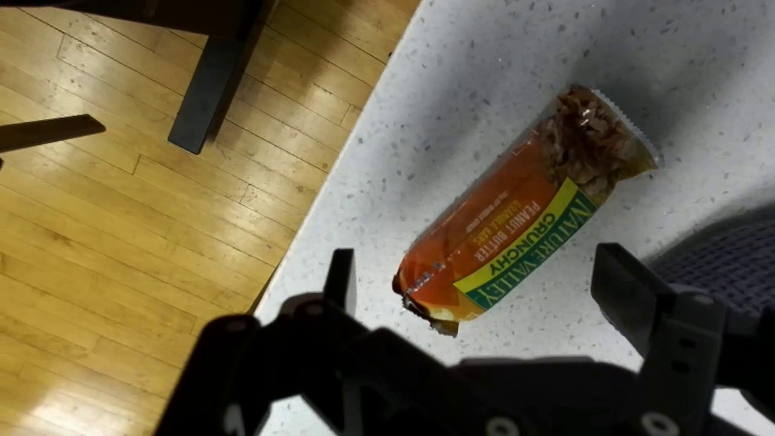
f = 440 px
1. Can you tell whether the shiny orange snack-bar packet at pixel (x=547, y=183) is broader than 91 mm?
nope
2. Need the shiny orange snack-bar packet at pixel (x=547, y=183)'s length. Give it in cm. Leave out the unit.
11
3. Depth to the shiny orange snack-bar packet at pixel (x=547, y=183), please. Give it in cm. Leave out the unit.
17
